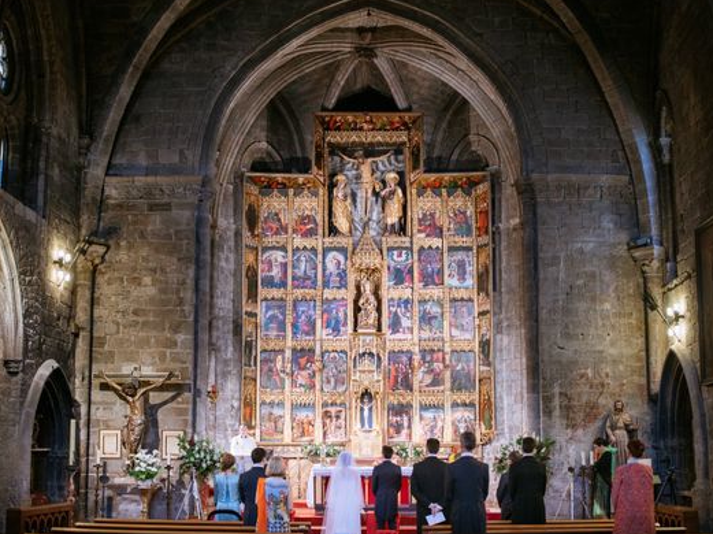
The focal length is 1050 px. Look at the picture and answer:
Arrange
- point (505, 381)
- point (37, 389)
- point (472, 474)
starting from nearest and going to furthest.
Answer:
point (472, 474), point (37, 389), point (505, 381)

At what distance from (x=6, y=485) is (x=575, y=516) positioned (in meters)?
11.3

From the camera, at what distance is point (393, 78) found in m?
29.2

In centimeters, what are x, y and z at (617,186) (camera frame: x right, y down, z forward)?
(564, -173, 2272)

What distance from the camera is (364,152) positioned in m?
29.8

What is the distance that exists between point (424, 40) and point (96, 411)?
11.9m

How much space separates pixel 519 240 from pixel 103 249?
10711mm

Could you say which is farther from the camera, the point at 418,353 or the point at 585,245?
the point at 418,353

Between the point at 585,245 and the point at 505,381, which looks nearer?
the point at 585,245

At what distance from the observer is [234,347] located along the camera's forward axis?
2749cm

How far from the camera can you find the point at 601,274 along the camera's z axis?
2245 cm

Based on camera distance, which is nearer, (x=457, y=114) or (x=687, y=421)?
(x=687, y=421)

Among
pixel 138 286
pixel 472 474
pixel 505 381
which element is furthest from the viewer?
pixel 505 381

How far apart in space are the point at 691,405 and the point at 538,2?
31.1 ft

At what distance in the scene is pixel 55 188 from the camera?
20.5m

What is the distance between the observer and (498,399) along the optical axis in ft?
88.7

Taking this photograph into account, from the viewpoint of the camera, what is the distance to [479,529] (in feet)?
37.6

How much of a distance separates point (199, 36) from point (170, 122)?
210 cm

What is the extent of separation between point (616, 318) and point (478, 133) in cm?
849

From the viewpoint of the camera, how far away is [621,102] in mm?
22214

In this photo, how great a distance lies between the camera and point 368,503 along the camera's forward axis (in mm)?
23961

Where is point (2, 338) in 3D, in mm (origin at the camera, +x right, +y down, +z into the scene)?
(-6094, 1235, 17956)

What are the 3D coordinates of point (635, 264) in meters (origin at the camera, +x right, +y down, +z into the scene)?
(5.94, -0.04, 22.36)
